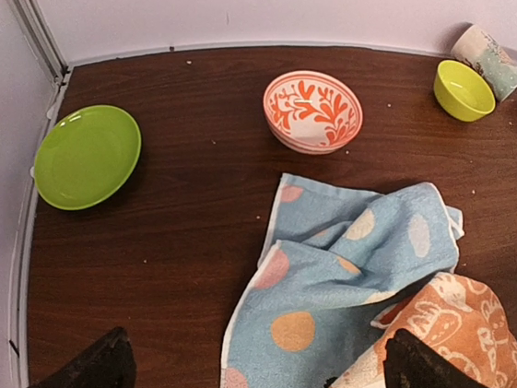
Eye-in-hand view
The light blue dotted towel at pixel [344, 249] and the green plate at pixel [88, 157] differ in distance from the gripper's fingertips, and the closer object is the light blue dotted towel.
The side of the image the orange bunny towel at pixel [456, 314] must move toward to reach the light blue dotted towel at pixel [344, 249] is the left.
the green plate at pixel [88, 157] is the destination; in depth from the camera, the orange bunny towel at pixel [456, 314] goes farther
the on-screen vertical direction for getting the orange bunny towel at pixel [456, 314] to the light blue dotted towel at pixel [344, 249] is up
